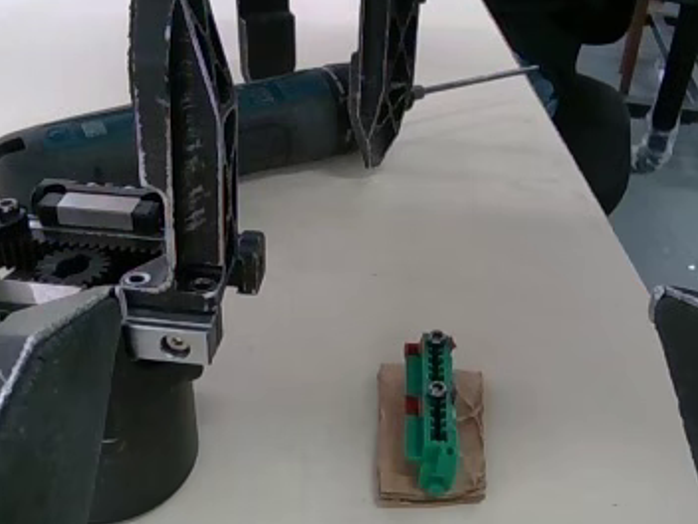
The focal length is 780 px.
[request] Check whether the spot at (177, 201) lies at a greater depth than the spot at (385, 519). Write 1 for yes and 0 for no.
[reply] 0
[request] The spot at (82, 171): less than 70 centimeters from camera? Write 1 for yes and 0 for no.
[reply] 1
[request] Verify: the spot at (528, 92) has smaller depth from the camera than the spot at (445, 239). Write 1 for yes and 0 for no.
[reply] 0
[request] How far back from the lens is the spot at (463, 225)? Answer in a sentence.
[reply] From the lens, the spot at (463, 225) is about 31.3 centimeters away.
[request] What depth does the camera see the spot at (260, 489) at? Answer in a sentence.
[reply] The distance between the camera and the spot at (260, 489) comes out to 20.2 centimeters.
